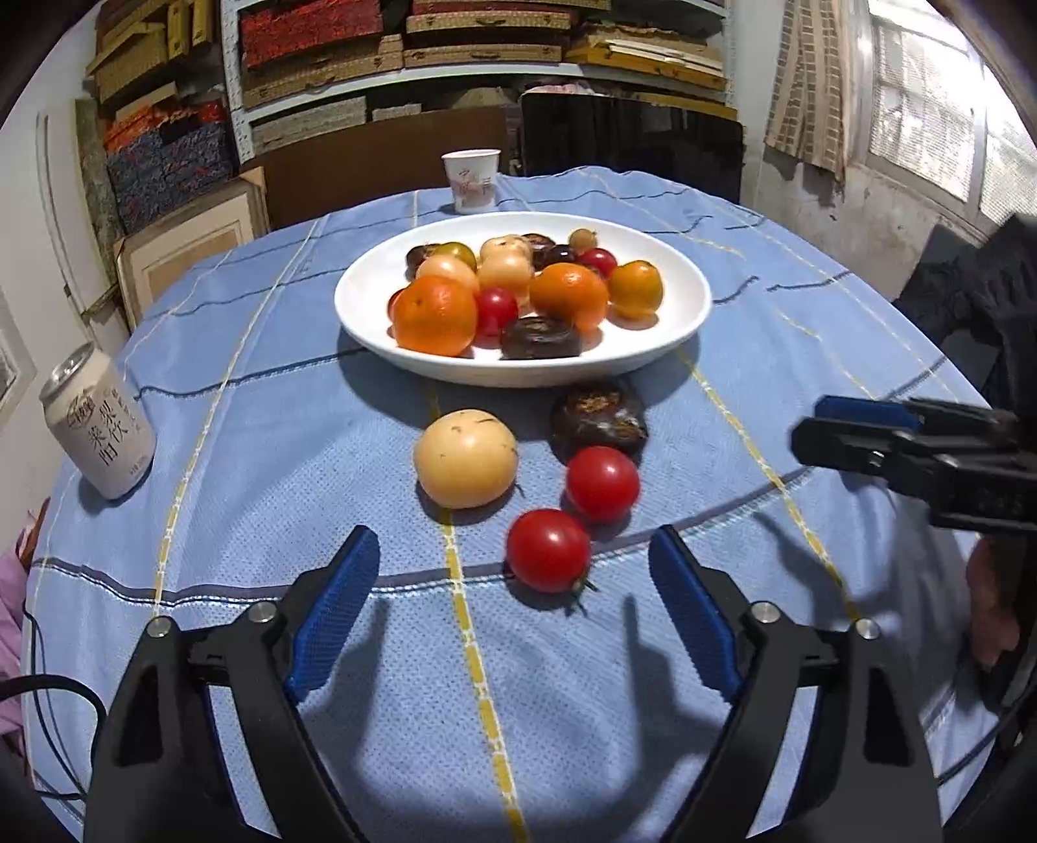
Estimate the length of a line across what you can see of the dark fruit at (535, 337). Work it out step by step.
Real size ≈ 4.0 cm
Endpoints: (500, 337), (580, 337)
Apparent size = 580 − 500 = 80 px
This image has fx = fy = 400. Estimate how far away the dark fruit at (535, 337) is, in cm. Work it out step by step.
Distance = focal length × real size / apparent size = 400 × 4.0 / 80 = 20.0 cm
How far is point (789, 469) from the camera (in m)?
0.171
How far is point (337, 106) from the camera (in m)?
0.883
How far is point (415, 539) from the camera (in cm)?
15.5
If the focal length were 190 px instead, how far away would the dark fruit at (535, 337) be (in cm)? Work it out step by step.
Distance = focal length × real size / apparent size = 190 × 4.0 / 80 = 9.5 cm
